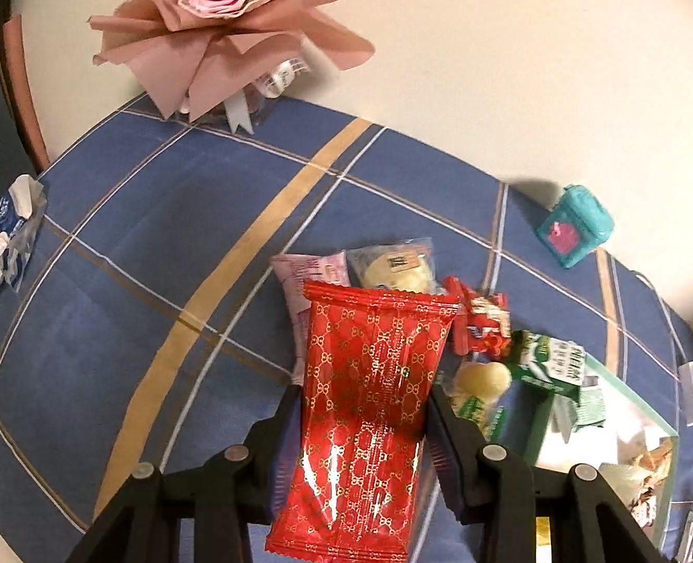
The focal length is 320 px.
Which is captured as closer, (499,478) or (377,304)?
(499,478)

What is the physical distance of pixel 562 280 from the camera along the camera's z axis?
1.139 ft

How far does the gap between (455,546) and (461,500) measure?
0.662ft

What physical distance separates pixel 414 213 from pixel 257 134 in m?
0.235

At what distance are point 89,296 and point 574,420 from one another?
473 millimetres

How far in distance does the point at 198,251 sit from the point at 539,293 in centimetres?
37.0

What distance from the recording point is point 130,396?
7.80 inches

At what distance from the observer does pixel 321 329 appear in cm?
11.6

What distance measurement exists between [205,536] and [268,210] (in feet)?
1.000

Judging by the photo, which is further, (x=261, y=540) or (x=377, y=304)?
(x=261, y=540)

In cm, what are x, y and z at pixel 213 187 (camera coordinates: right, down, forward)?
(-14.8, -10.7, 32.4)

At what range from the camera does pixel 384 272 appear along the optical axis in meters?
0.252

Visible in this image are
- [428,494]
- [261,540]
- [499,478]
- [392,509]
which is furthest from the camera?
[428,494]

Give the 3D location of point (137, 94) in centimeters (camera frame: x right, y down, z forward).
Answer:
(-39.6, -36.3, 43.0)

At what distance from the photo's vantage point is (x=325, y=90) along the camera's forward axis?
0.435 m

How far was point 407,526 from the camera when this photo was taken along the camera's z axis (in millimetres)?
100

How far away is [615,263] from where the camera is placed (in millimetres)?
408

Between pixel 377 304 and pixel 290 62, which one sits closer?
pixel 377 304

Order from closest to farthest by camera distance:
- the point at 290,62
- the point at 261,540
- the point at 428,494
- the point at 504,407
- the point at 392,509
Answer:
the point at 392,509
the point at 261,540
the point at 428,494
the point at 504,407
the point at 290,62

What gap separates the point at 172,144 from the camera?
0.357 meters

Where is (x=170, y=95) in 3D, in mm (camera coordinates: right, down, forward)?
(-189, -204, 264)

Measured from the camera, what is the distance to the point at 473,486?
6.3 centimetres

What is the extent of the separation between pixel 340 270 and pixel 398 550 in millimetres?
204
